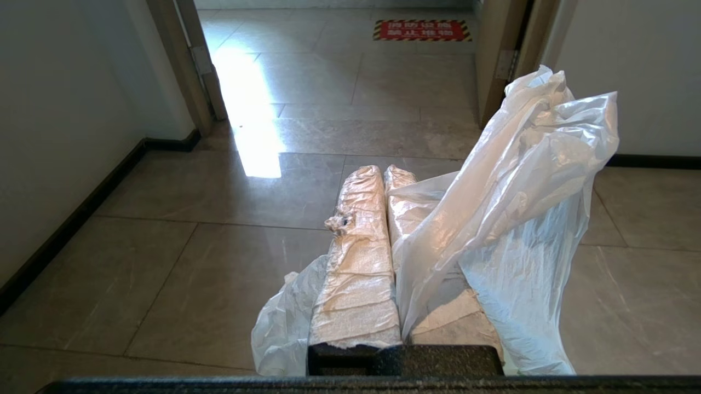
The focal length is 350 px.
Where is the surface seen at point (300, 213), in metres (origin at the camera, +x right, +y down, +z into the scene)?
(-0.153, 0.045, 1.088)

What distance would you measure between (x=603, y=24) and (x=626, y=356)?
32.46 inches

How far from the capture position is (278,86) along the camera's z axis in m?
1.740

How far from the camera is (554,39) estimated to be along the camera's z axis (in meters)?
0.973

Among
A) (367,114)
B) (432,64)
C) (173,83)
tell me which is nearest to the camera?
(173,83)

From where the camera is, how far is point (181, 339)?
2.631 ft

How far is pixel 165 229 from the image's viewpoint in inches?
41.61

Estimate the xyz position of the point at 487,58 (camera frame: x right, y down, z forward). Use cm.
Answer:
(54.3, -55.9, 140.5)

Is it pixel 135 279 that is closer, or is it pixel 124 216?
pixel 135 279

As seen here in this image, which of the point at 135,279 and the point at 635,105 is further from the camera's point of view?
the point at 635,105

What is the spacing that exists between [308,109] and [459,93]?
2.257 ft

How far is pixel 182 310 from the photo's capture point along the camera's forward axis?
0.856 metres

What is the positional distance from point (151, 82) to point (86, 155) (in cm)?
31.2

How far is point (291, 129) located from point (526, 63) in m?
0.873

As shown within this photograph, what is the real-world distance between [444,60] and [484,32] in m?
0.372

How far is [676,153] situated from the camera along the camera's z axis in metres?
1.161

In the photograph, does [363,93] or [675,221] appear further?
[363,93]

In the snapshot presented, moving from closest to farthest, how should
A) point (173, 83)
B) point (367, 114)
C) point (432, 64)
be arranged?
1. point (173, 83)
2. point (367, 114)
3. point (432, 64)

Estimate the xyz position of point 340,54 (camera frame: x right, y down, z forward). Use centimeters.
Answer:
(-5.7, -81.8, 201.8)

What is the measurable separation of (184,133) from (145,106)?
0.150 m

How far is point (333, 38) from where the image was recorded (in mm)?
2222

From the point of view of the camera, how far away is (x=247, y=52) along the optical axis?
209.6 cm

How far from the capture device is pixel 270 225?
1053mm
